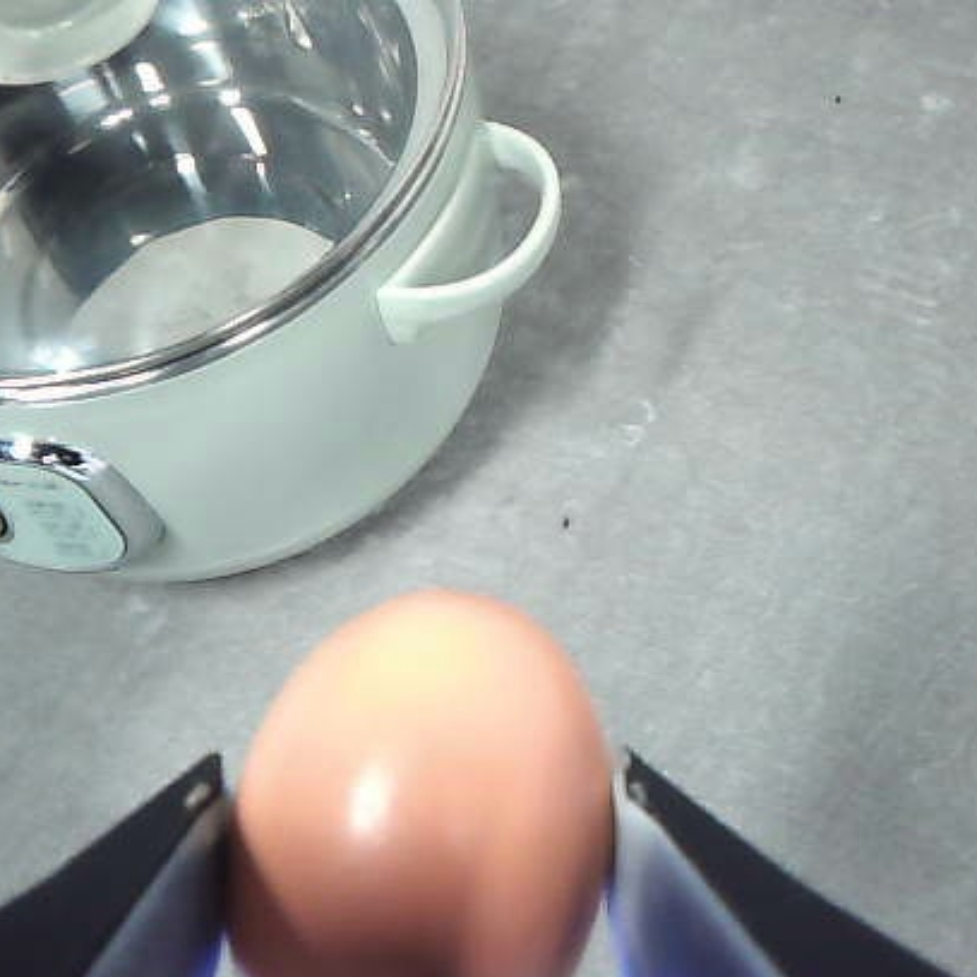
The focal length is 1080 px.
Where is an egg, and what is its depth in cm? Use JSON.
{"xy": [423, 838], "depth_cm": 10.4}
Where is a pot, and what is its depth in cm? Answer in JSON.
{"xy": [145, 277], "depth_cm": 46.3}
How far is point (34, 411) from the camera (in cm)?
29.2
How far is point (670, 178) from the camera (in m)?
0.471
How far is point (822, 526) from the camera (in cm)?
39.3
